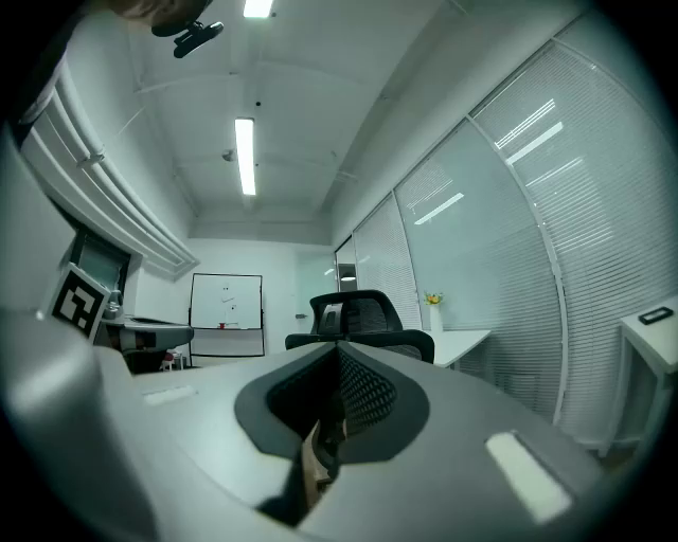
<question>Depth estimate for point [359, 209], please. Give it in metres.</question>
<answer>The depth is 2.450 m.</answer>
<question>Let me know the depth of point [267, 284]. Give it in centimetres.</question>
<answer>I'd estimate 286.1 cm.</answer>
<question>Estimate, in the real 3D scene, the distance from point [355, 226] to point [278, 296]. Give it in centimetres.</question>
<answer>approx 190.1 cm</answer>
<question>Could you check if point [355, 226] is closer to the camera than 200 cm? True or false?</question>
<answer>False.</answer>
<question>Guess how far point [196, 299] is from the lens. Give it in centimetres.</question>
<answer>Its depth is about 208.5 cm.</answer>
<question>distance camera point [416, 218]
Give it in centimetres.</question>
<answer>Maybe 143.6 cm.</answer>
